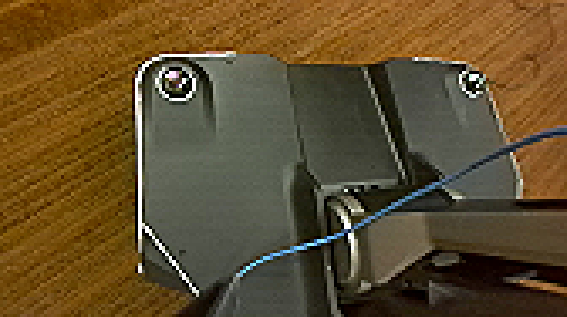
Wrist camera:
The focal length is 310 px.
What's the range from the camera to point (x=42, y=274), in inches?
approximately 23.6 inches
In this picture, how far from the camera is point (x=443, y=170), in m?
approximately 0.528 metres
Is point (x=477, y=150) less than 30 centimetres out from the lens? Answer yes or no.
no
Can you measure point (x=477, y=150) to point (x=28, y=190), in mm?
approximately 874 millimetres
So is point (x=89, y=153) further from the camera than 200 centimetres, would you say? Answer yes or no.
no
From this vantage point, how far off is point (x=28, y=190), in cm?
approximately 61.4 centimetres
